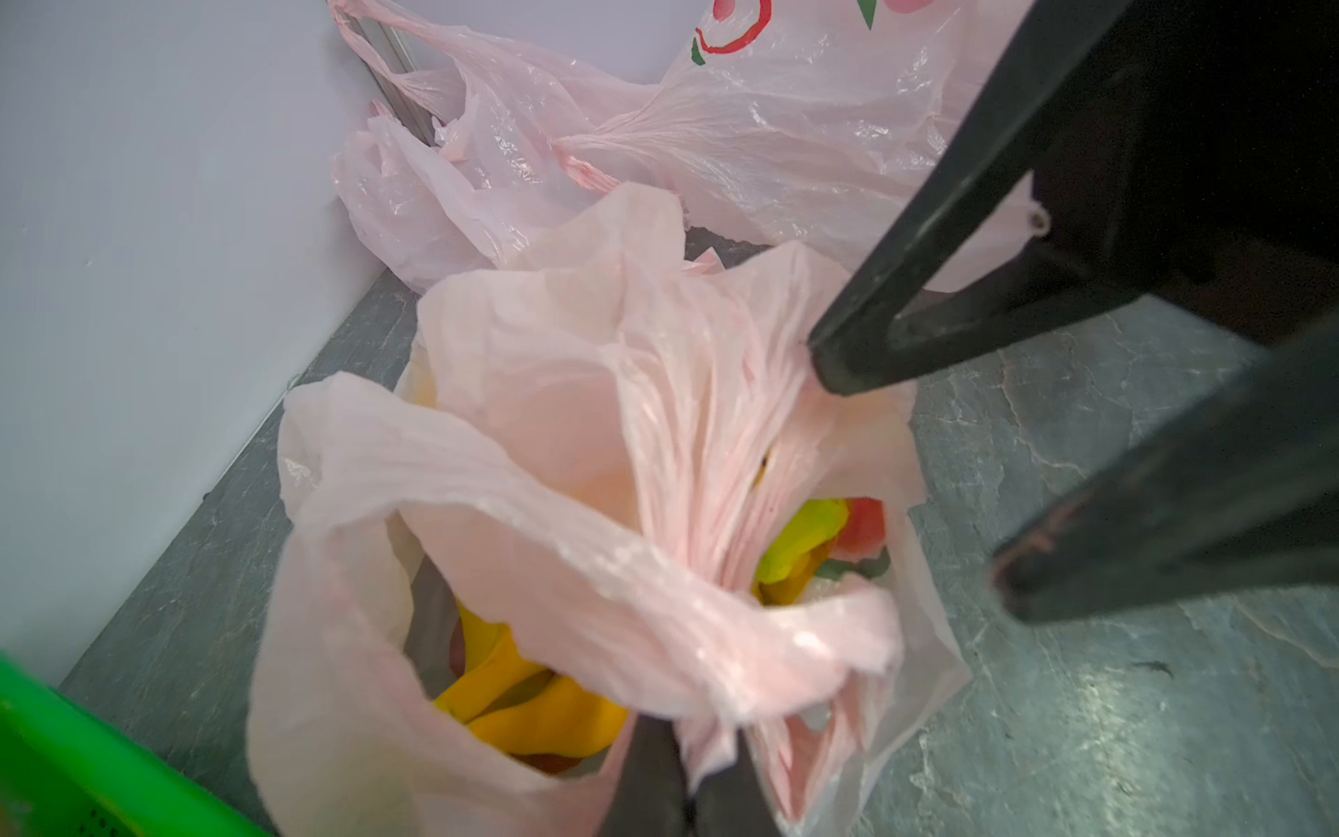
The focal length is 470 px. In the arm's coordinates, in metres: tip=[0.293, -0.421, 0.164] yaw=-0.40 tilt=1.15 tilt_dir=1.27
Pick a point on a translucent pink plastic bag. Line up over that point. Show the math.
Translucent pink plastic bag: pixel (792, 134)
Spot straight below the gripper: (754, 749)
Error right in the picture ≈ 0.068 m
Error up in the picture ≈ 0.289 m
Picture right, in the arm's axes = (cos(yaw), sin(yaw)) = (cos(-0.40), sin(-0.40)) = (0.921, -0.389)
Picture up, in the arm's axes = (-sin(yaw), cos(yaw)) = (0.389, 0.921)
Move = error right · picture right + error up · picture up = 0.068 · (0.921, -0.389) + 0.289 · (0.389, 0.921) = (0.175, 0.240) m
Goal = tip + move = (0.293, -0.421) + (0.175, 0.240) = (0.468, -0.181) m
Distance to move = √(0.175² + 0.240²) = 0.297 m
Already lined up (within 0.02 m)? 0.297 ≥ 0.02, so no
